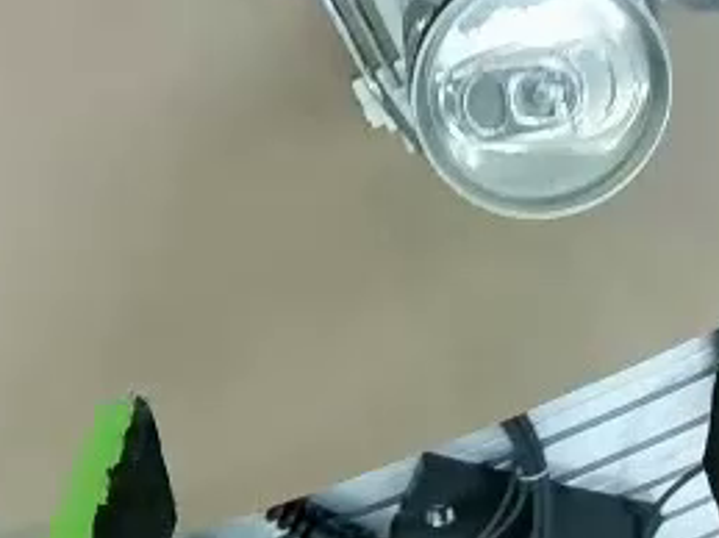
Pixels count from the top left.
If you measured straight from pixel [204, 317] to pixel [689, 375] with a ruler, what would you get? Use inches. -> roughly 11.9 inches
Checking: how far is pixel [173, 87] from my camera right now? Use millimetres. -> Approximately 323 millimetres.
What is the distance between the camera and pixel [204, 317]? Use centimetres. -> The camera is 36.2 centimetres from pixel [204, 317].
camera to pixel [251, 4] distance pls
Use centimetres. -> Somewhere near 31.1 centimetres.
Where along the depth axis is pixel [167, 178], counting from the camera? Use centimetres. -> Roughly 33.7 centimetres.
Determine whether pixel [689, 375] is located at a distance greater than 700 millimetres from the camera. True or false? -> false
